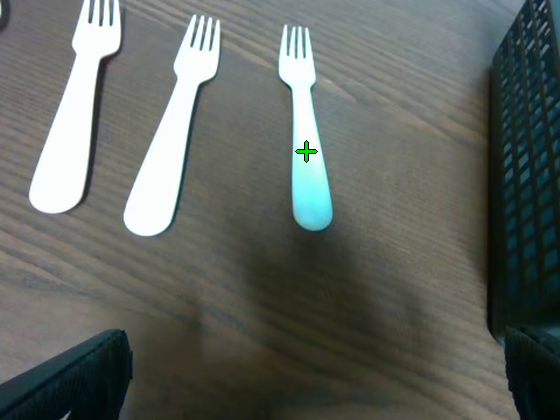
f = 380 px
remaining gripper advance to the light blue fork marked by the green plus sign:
15.6 centimeters
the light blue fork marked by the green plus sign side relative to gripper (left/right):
left
